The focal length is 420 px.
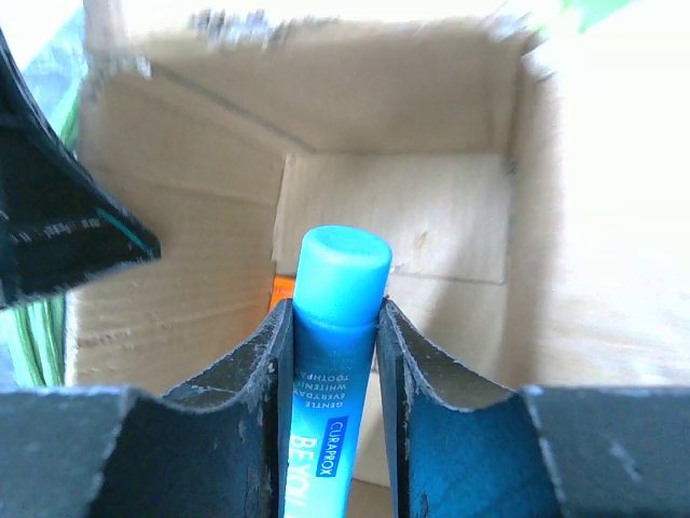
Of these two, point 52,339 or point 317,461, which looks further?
point 52,339

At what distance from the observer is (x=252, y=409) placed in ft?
0.204

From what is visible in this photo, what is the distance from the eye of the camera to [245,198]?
292mm

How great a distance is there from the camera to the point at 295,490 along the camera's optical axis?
15.2cm

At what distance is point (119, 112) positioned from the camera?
7.78 inches

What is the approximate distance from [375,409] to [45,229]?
25.0 centimetres

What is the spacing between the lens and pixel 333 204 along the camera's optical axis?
1.058 feet

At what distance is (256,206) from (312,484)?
0.203 meters

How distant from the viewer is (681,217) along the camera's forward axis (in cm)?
14.1

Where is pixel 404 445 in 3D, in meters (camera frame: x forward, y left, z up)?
(0.078, -0.011, -0.034)

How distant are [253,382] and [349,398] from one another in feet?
0.225

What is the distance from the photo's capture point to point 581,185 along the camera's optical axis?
0.153 m

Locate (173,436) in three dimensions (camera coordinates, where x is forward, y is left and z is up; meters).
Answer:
(0.042, 0.017, -0.018)

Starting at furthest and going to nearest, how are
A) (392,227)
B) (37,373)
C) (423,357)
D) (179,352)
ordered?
(37,373) > (392,227) > (179,352) > (423,357)

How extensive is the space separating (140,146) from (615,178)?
0.690 feet

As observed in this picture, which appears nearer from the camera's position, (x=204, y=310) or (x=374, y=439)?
(x=204, y=310)

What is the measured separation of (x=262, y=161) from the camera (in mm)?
304

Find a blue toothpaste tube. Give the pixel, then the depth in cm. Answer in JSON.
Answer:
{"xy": [336, 324], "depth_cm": 13.0}
